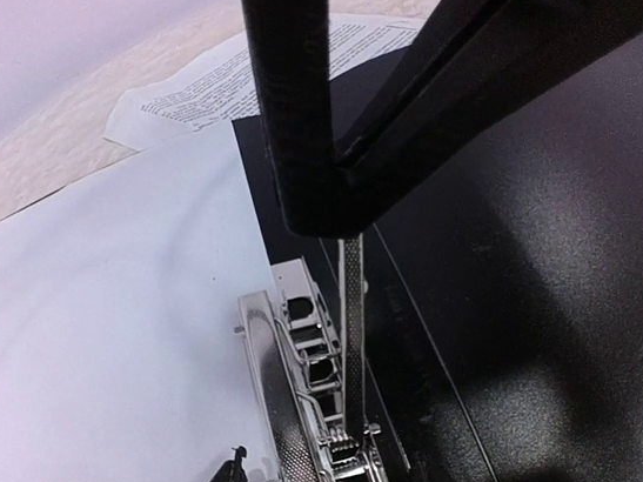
- With y measured upward from the image's bottom edge, is the y of the lever at [354, 330] greater than the y of the shiny metal clip at [294, 422]?
- yes
- If you crop this photo from the bottom edge upward, is the shiny metal clip at [294, 422] the last of the two to be cut away, compared with the lever at [354, 330]?
- no
